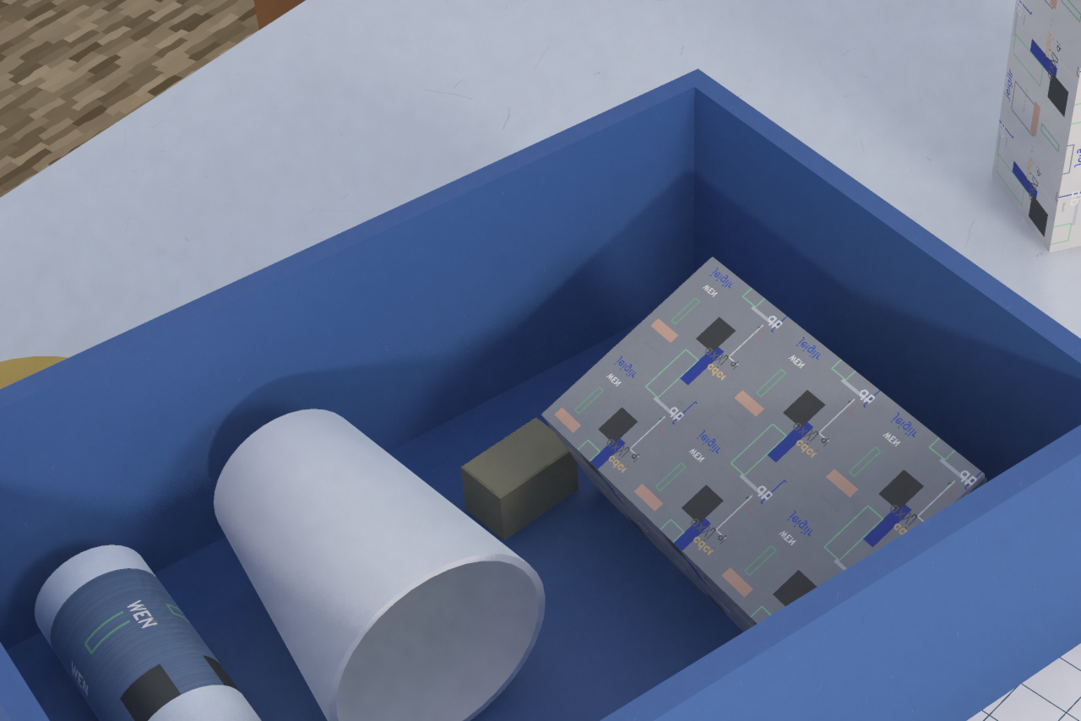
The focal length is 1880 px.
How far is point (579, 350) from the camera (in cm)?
85.6
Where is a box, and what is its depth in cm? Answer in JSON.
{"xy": [751, 447], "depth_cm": 70.0}
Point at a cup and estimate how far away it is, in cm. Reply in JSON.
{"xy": [359, 556], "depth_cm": 65.8}
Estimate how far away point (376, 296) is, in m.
0.76
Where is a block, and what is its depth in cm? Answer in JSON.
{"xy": [518, 479], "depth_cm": 76.4}
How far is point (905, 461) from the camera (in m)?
0.67
